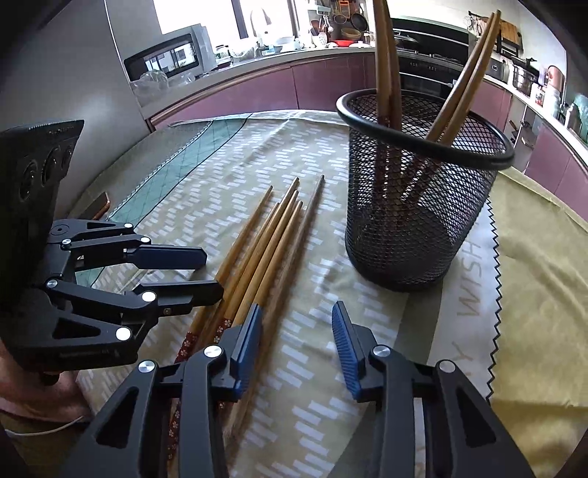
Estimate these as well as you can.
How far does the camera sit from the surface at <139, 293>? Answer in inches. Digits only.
3.9
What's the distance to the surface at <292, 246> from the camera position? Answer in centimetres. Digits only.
16.1
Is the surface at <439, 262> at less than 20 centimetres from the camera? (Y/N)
Y
